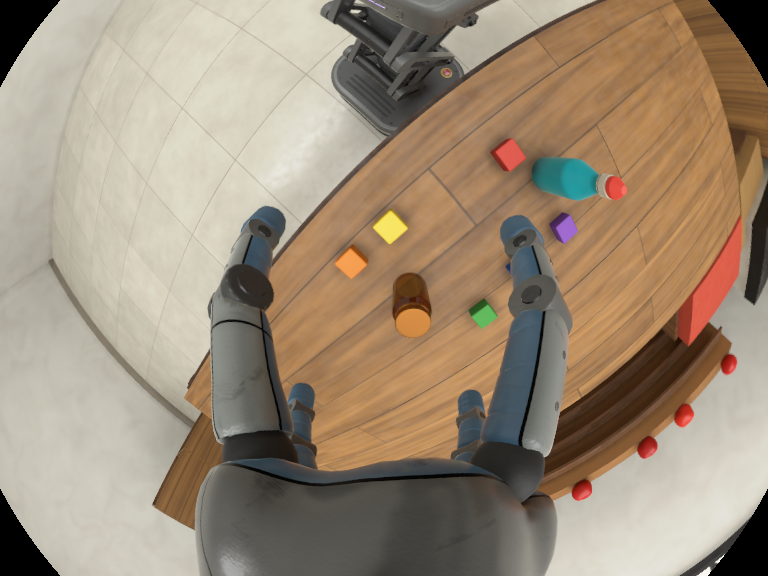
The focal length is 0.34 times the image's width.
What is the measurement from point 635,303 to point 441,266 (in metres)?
0.639

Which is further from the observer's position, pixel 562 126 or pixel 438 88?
pixel 438 88

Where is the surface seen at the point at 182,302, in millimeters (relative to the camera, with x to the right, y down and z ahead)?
(-1573, 113, 1614)

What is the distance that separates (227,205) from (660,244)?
1.931m

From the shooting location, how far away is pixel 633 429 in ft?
3.282

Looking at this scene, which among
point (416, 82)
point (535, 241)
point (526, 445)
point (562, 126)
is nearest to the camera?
point (526, 445)

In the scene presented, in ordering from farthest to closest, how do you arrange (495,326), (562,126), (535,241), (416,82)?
1. (416,82)
2. (495,326)
3. (562,126)
4. (535,241)

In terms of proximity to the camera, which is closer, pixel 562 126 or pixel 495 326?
pixel 562 126

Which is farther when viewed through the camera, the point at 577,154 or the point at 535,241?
the point at 577,154

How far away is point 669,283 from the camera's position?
1.571 feet

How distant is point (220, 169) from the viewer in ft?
3.888

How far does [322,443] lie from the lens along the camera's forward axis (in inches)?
32.72

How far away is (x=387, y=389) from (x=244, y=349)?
0.672 m

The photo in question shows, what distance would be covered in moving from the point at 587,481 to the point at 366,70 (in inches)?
99.01

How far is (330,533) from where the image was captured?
21mm

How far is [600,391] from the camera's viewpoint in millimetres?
1318

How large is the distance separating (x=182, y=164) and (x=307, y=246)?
4.779 ft

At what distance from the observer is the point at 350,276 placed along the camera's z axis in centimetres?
48.8

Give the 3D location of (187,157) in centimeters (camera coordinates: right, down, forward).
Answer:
(-120.2, -79.8, 113.7)

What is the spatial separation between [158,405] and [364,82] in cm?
392.2

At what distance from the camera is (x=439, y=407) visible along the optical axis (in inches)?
27.51

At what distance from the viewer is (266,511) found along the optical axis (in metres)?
0.024

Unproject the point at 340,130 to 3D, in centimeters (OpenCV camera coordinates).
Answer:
(-21.3, -77.0, 110.5)
